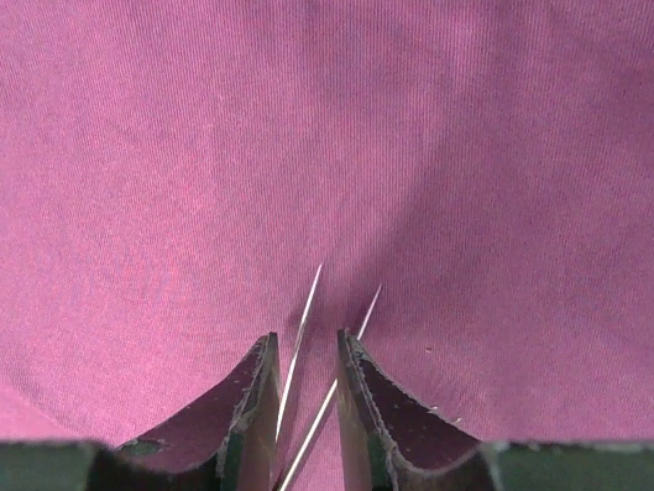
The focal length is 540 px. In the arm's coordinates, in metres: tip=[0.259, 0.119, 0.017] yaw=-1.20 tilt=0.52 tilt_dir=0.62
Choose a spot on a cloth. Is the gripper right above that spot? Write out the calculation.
Cloth: pixel (94, 160)
Where the gripper would land: (310, 334)
Gap right in the image ≈ -0.059 m
Gap up in the image ≈ 0.049 m
Image right, in the arm's axes = (cos(yaw), sin(yaw)) = (cos(-1.20), sin(-1.20)) = (0.362, -0.932)
Image up, in the arm's axes = (-sin(yaw), cos(yaw)) = (0.932, 0.362)
Move = gap right · image right + gap up · image up = -0.059 · (0.362, -0.932) + 0.049 · (0.932, 0.362) = (0.024, 0.073) m
Goal = tip + move = (0.259, 0.119) + (0.024, 0.073) = (0.283, 0.192) m
Distance to move = √(0.024² + 0.073²) = 0.077 m
Lined up (within 0.02 m)? 0.077 ≥ 0.02, so no
